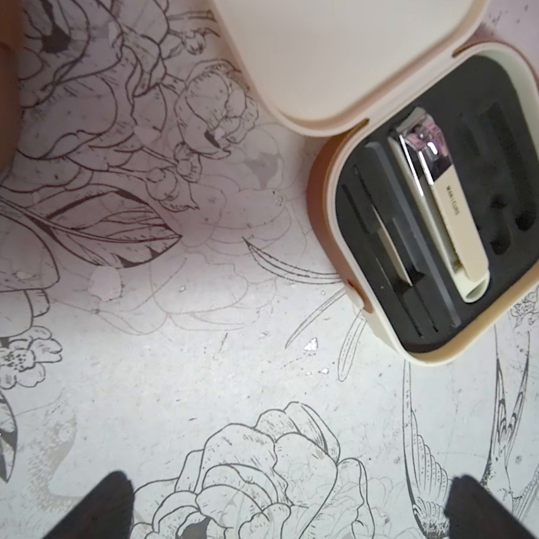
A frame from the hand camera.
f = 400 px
Q1. The large cream-handled clipper width in centimeters?
A1. 2.0cm

Q2. How long does the large cream-handled clipper measure from end to end?
a: 8.4cm b: 2.3cm c: 1.2cm d: 4.4cm
A2. a

